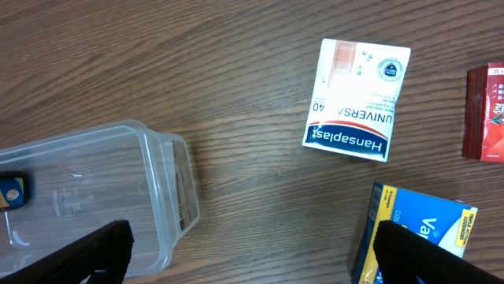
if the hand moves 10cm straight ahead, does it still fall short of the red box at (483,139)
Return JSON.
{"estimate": true}
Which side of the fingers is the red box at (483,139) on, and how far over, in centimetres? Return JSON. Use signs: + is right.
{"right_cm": 20.9}
